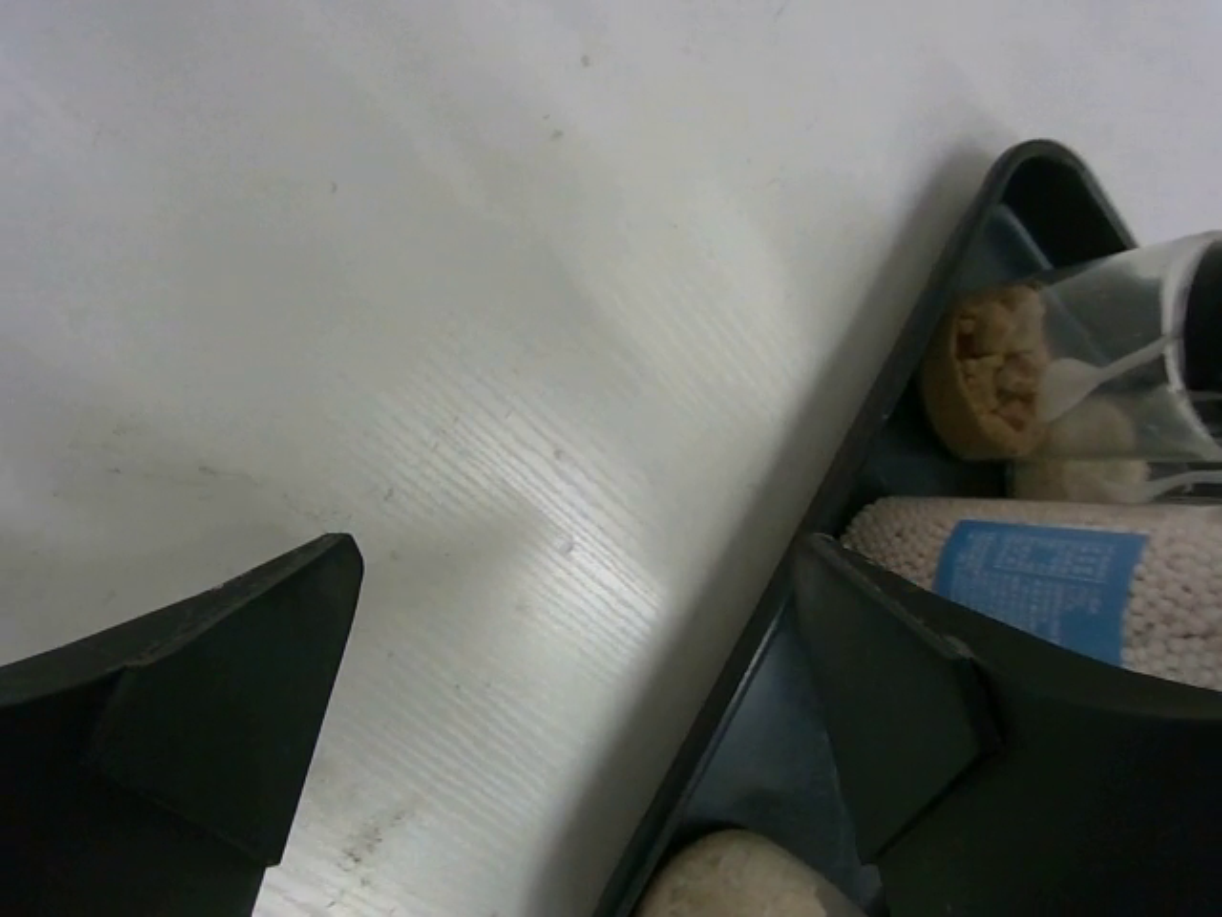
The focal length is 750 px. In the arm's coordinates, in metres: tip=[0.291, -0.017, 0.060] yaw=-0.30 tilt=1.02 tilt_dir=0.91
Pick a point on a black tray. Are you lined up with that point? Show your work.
Black tray: at (753, 765)
Going straight down, the gripper lands at: (485, 540)
Gap right in the picture ~ 0.088 m
Gap up in the picture ~ -0.073 m
Picture right, in the arm's axes = (cos(yaw), sin(yaw)) = (cos(-0.30), sin(-0.30)) = (0.955, -0.296)
Picture up, in the arm's axes = (-sin(yaw), cos(yaw)) = (0.296, 0.955)
Move = gap right * picture right + gap up * picture up = 0.088 * (0.955, -0.296) + (-0.073) * (0.296, 0.955) = (0.062, -0.096) m
Goal = tip + move = (0.291, -0.017) + (0.062, -0.096) = (0.353, -0.113) m
Distance to move = sqrt(0.062**2 + (-0.096)**2) = 0.114 m
Lined up (within 0.02 m)? 0.114 >= 0.02, so no
